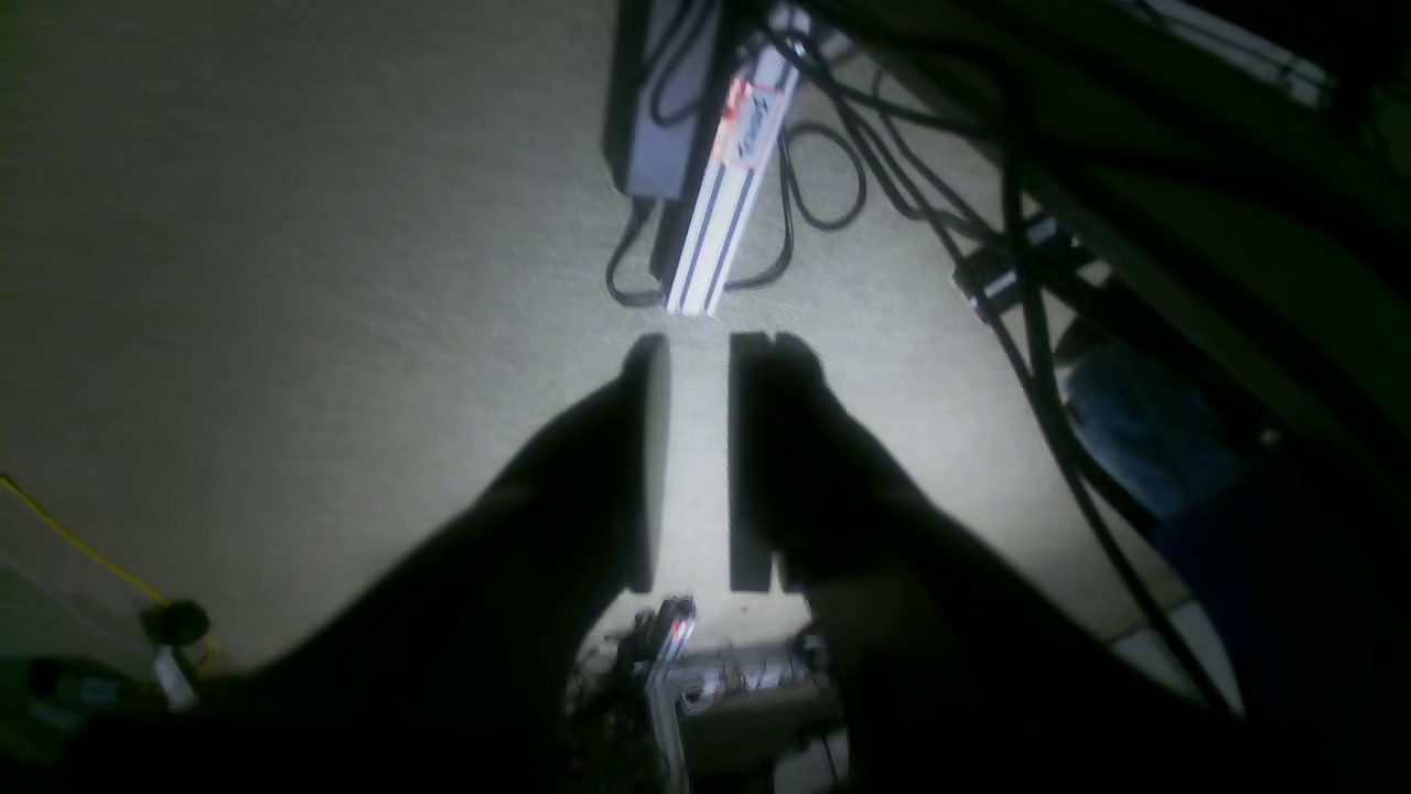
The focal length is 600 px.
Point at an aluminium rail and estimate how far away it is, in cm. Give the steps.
Position in the image: (728, 186)
Edge pixels: (686, 314), (775, 49)
Size in pixels = √((775 − 686)² + (314 − 49)²) = 280 px
Actual size ≈ 27.5 cm
Distance from the camera = focal length × actual size / size in pixels = 600 × 27.5 / 280 = 58.9 cm
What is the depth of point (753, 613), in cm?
139.3
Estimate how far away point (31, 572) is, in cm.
81.1
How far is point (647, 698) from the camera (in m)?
1.53
